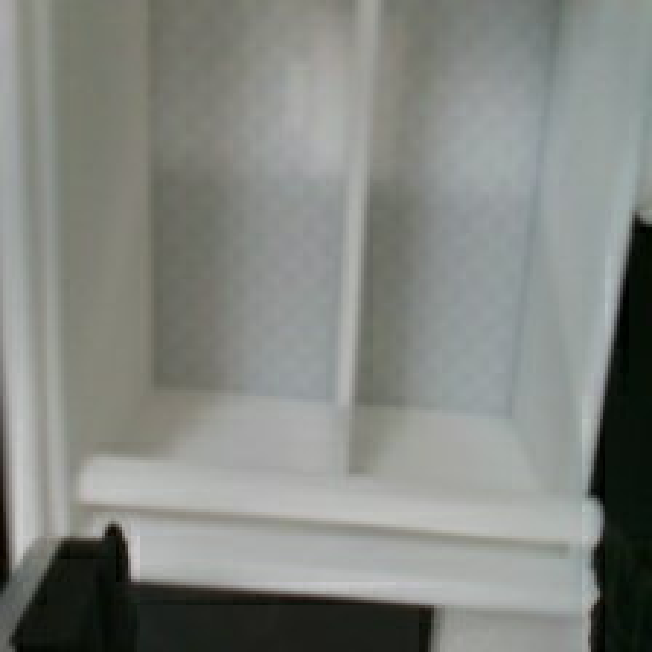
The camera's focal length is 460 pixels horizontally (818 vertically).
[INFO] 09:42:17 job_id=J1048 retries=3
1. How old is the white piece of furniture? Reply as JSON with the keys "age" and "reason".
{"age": null, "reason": "The photo can't show how old it is."}
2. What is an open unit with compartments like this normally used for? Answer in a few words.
Storing or displaying things
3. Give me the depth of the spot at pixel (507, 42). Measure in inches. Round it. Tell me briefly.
About 6 in.
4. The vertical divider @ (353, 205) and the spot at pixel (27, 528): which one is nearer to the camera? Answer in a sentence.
The spot at pixel (27, 528) is closest.
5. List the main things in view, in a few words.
White open cabinet, upright divider, patterned grey back panel, black objects
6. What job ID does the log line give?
The job ID in the log line is J1048.
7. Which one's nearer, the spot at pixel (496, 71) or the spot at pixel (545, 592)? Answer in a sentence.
The closer one is the spot at pixel (545, 592).
